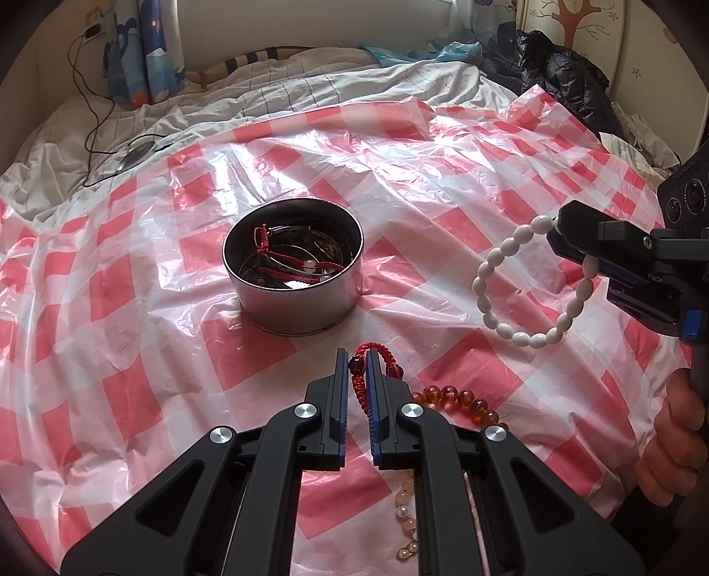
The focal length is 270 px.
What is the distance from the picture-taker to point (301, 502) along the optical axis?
0.117 meters

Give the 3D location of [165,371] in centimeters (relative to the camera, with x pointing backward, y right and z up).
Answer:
(-15.3, -13.1, -5.8)

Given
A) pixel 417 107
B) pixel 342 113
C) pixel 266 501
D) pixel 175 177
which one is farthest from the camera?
pixel 417 107

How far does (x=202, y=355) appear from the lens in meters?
0.163

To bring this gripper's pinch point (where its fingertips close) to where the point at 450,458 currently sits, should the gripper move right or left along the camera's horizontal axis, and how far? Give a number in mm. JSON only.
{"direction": "right", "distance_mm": 26}

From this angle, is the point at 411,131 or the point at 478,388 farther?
the point at 411,131

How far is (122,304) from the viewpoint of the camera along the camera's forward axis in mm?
175

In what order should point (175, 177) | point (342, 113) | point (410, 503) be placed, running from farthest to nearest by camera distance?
point (342, 113)
point (175, 177)
point (410, 503)

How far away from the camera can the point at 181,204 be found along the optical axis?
263mm

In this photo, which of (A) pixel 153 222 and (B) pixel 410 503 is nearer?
(B) pixel 410 503

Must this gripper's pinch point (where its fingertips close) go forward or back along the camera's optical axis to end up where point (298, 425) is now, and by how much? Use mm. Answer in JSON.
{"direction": "back", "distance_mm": 58}

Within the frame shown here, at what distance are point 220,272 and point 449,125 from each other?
0.477 m

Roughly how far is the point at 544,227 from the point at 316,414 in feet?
0.365

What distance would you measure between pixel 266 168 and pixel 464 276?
0.261m

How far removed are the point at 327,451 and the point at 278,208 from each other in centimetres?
18.6

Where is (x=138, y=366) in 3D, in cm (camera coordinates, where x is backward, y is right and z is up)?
(-15.2, -16.0, -5.8)

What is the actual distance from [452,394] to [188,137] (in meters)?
0.565

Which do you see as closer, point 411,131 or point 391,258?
point 391,258

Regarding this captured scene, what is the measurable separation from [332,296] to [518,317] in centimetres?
13.9

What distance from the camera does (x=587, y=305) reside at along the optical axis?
196 millimetres

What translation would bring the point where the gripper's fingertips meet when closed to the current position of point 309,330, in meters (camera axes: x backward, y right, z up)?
(-0.051, -0.029, 0.007)

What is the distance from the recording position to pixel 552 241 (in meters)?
0.089

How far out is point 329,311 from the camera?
176 mm

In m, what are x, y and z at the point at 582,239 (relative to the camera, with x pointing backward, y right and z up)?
(-0.074, 0.086, 0.018)

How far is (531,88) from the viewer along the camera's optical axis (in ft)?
1.563

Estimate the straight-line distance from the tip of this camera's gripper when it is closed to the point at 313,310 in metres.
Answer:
0.049

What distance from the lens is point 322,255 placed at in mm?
213
